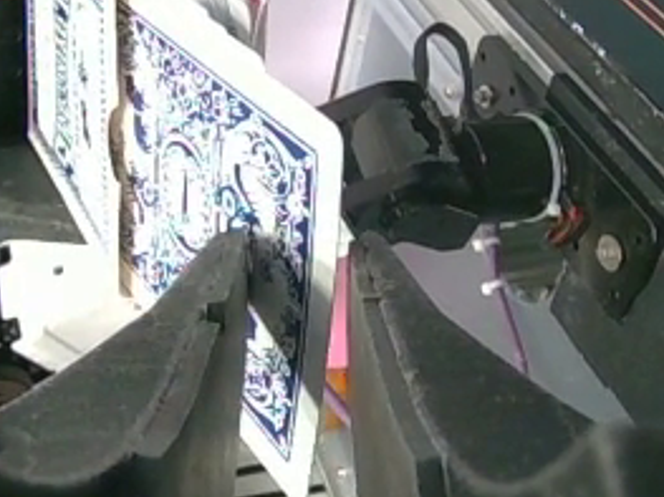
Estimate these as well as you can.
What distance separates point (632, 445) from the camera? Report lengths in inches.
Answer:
1.4
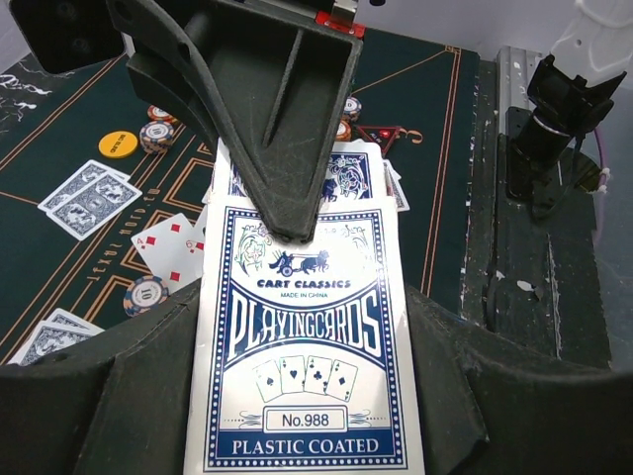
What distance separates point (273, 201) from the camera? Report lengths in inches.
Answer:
5.2
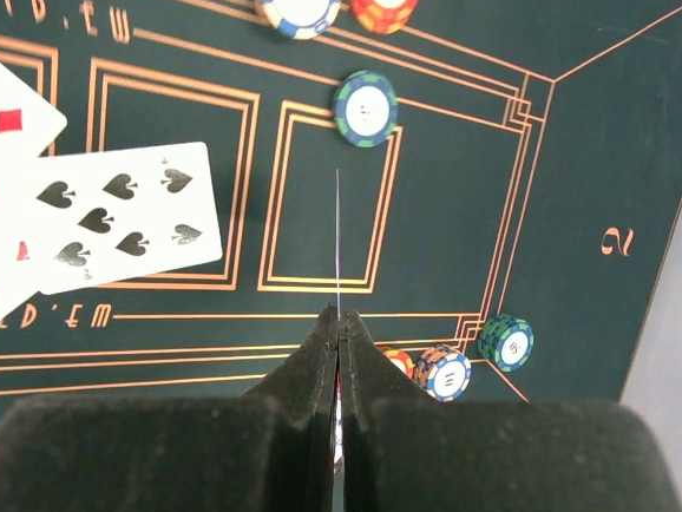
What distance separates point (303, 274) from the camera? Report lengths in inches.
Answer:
11.1
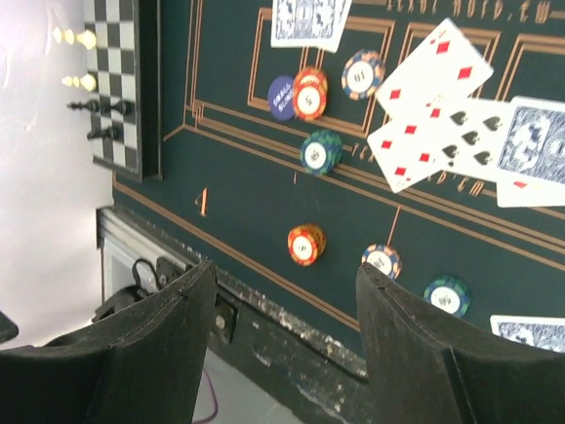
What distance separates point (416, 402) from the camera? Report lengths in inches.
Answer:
3.1
